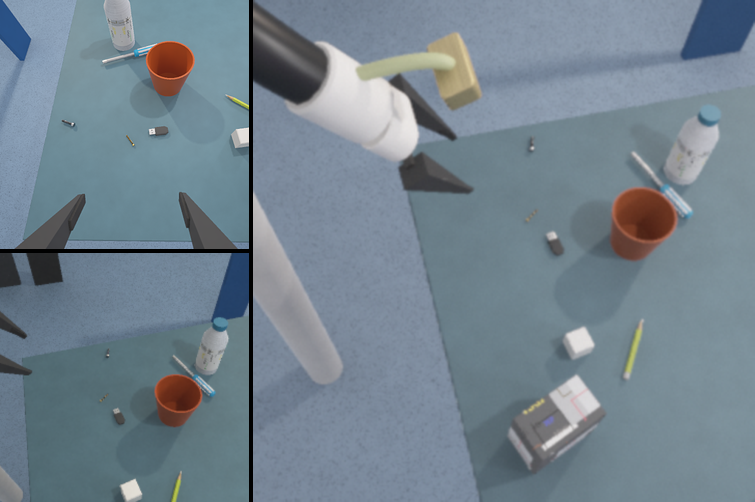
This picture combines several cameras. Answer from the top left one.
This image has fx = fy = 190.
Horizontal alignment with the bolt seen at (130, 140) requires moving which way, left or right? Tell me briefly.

For the bolt seen at (130, 140), it's left.

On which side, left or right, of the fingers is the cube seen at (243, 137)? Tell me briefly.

I'd say right.

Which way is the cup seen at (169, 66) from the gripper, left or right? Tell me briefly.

Pretty sure it's right.

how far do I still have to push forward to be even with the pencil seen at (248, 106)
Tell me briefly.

Approx. 262 millimetres.

